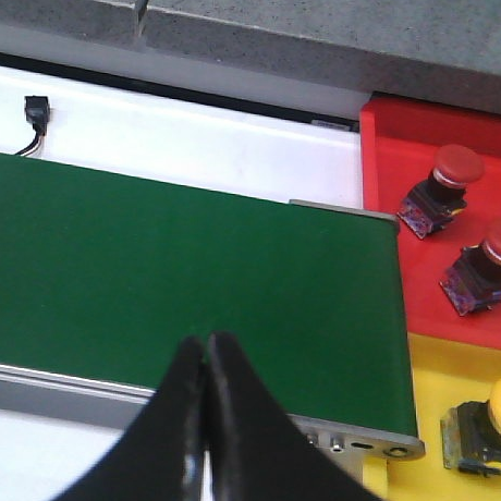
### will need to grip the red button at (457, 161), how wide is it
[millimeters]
Just about 35 mm.

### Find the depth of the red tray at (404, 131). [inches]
Its depth is about 20.5 in.

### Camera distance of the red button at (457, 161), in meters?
The depth is 0.406 m.

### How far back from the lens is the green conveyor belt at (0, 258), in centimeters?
Close to 32.5 cm.

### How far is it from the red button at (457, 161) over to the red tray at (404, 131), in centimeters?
About 12.3 cm, straight-line.

